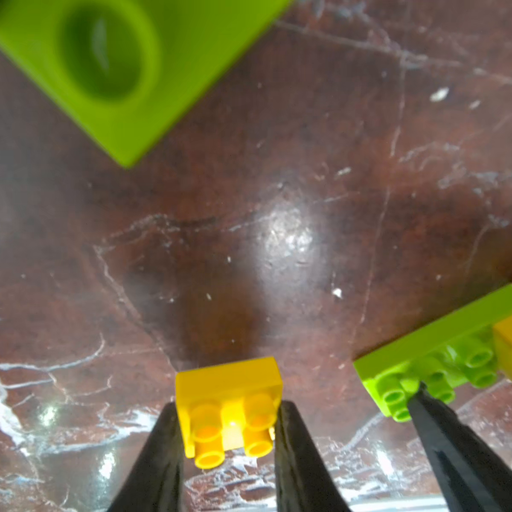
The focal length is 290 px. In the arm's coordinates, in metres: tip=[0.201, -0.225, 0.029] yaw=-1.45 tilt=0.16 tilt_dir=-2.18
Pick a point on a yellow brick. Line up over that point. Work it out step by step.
Yellow brick: pixel (228, 397)
Where the gripper would land: (232, 420)
Error right in the image ≈ -0.001 m
Error up in the image ≈ 0.016 m
Image right, in the arm's axes = (cos(yaw), sin(yaw)) = (cos(-1.45), sin(-1.45)) = (0.121, -0.993)
Image up, in the arm's axes = (-sin(yaw), cos(yaw)) = (0.993, 0.121)
Move = error right * image right + error up * image up = -0.001 * (0.121, -0.993) + 0.016 * (0.993, 0.121) = (0.016, 0.003) m
Target = tip + move = (0.201, -0.225) + (0.016, 0.003) = (0.217, -0.222) m
Distance to move = sqrt(0.016^2 + 0.003^2) = 0.016 m
Lined up before the move (within 0.02 m)? 0.016 < 0.02, so yes
